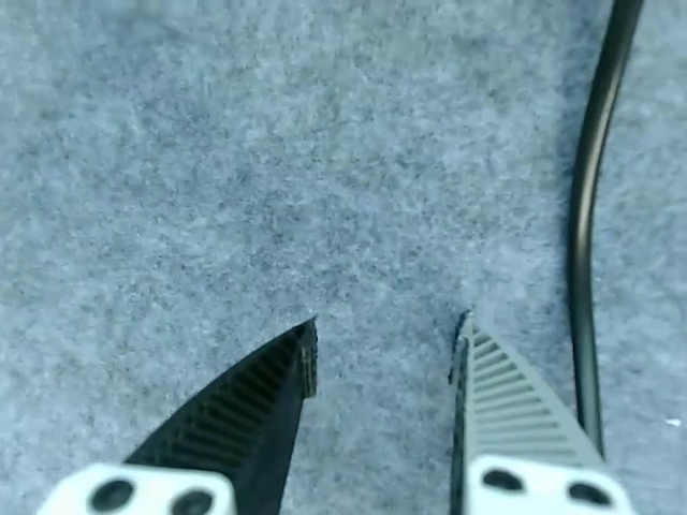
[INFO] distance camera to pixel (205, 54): 13.6 cm
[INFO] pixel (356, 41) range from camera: 12.4 cm
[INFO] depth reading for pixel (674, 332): 11.8 cm
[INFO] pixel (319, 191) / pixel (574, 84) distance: 6.8 cm
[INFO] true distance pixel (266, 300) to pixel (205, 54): 7.3 cm
